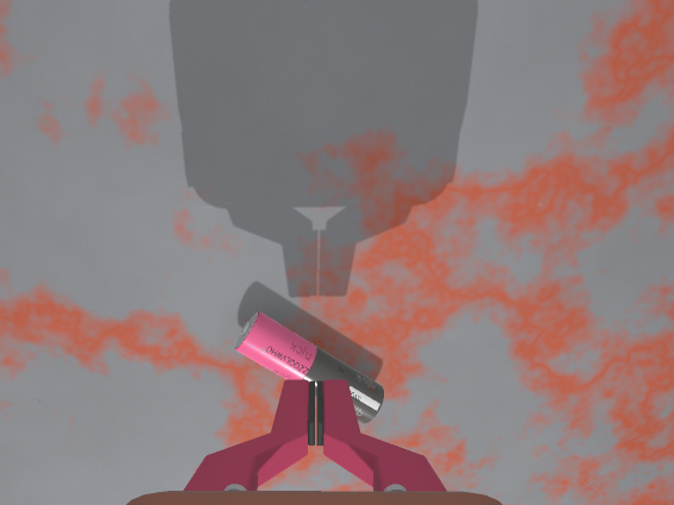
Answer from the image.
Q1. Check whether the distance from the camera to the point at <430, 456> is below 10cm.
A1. no

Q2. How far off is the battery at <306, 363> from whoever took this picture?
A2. 15.6cm

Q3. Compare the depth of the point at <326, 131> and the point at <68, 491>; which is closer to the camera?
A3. the point at <326, 131>

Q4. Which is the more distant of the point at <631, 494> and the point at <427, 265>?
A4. the point at <631, 494>

